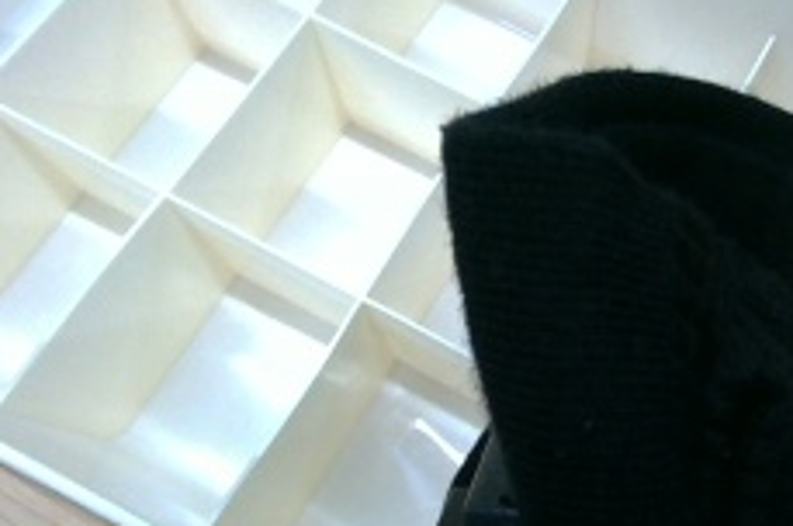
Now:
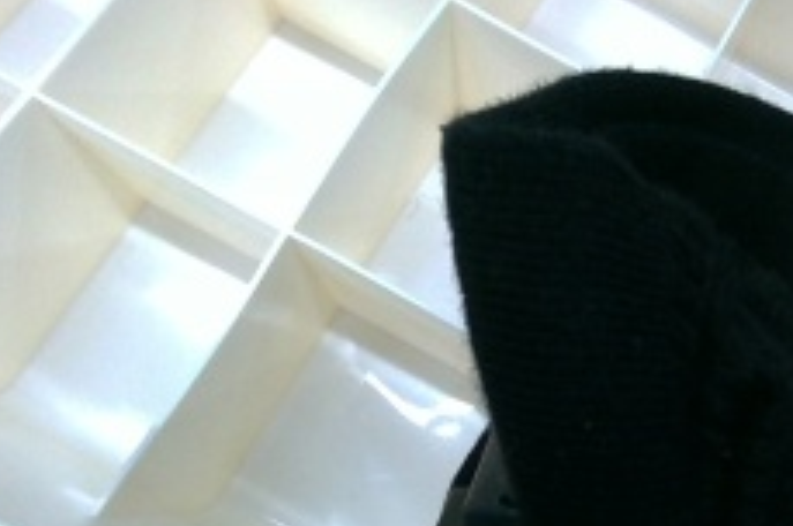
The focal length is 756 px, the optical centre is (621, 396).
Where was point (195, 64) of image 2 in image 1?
[283, 164]
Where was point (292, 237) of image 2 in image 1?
[365, 303]
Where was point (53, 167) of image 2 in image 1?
[174, 251]
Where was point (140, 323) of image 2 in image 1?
[232, 376]
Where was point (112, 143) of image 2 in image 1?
[224, 231]
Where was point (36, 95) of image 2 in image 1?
[169, 196]
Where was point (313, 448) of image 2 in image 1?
[374, 480]
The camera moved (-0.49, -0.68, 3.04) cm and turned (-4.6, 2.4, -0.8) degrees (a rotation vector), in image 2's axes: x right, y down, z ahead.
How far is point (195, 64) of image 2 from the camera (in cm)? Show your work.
In image 1: (283, 164)
Lens distortion: small
Without the rotation = (283, 164) rotated by (4.6, -2.4, 0.8) degrees = (238, 85)
Parallax in x = 238 - 195 = 43 px
Pixels from centre = 238 - 621 = -383 px
Depth = (focal length × move right - pixels from centre × move ahead) / parallax = (756 × (-0.49) - (-383) × 3.04) / 43 = (-370.44 - (-1164.32)) / 43 = 793.88 / 43 = 18.5 cm
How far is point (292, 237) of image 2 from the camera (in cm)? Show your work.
In image 1: (365, 303)
Lens distortion: small
Without the rotation = (365, 303) rotated by (4.6, -2.4, 0.8) degrees = (327, 235)
Parallax in x = 327 - 292 = 35 px
Pixels from centre = 327 - 621 = -294 px
Depth = (focal length × move right - pixels from centre × move ahead) / parallax = (756 × (-0.49) - (-294) × 3.04) / 35 = (-370.44 - (-893.76)) / 35 = 523.32 / 35 = 15.0 cm
